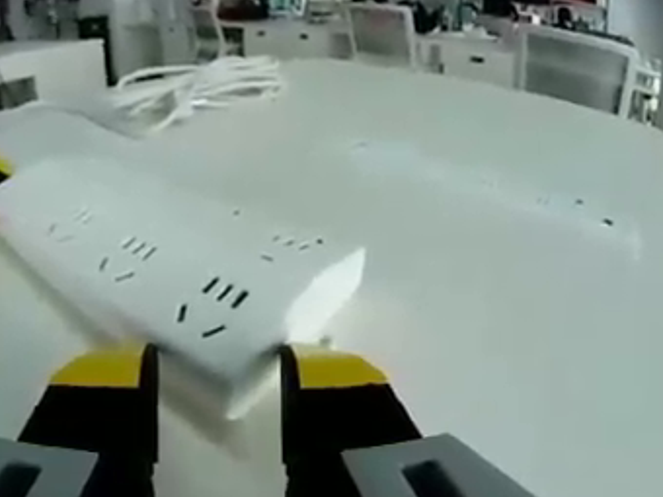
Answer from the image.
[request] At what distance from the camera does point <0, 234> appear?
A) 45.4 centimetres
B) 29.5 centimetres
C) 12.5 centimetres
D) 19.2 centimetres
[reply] D
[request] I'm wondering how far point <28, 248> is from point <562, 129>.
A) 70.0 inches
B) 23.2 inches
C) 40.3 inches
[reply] B
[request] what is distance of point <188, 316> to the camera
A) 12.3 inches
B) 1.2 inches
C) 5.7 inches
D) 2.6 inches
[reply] C
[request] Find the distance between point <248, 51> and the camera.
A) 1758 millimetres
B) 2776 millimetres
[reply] B
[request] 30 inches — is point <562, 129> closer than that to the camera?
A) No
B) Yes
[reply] B
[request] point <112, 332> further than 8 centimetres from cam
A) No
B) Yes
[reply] B
